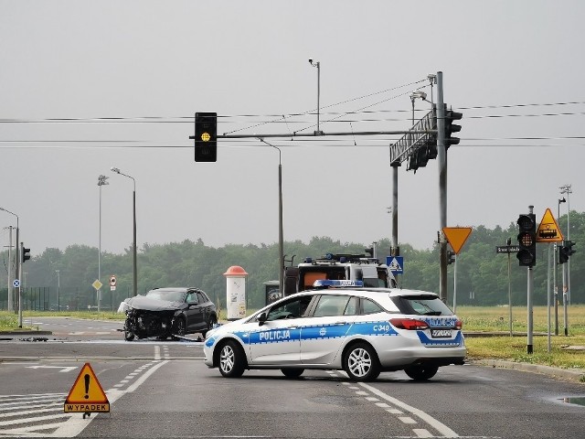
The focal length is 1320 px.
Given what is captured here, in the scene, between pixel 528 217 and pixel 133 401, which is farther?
pixel 528 217

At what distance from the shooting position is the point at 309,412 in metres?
15.4

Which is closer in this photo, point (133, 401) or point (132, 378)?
point (133, 401)

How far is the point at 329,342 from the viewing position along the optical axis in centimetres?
2219

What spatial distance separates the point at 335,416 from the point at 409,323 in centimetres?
692

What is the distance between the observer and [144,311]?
42.1m

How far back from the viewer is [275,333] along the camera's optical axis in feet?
74.9

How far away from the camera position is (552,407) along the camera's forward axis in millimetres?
16453

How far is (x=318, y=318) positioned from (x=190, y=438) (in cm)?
1023

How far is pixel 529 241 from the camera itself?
2973 cm

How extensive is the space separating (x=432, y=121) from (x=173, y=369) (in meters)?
14.6

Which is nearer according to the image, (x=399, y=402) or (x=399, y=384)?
(x=399, y=402)

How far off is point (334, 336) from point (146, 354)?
13333 millimetres

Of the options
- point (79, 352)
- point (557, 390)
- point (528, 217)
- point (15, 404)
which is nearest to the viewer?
point (15, 404)

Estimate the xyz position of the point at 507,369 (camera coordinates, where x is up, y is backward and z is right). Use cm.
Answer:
(-307, -2683, 439)

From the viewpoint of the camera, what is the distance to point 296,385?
20.9 metres

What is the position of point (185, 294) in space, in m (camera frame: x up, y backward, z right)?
(-2.47, -43.00, -3.51)

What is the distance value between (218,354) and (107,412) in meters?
8.51

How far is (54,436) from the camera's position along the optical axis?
12547mm

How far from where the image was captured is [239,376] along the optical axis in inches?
915

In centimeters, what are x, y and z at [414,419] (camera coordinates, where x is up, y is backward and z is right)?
(-219, -1444, 134)

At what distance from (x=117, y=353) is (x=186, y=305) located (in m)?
7.61

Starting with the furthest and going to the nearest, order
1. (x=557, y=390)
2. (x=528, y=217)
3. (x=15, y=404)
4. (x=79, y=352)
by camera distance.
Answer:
(x=79, y=352)
(x=528, y=217)
(x=557, y=390)
(x=15, y=404)
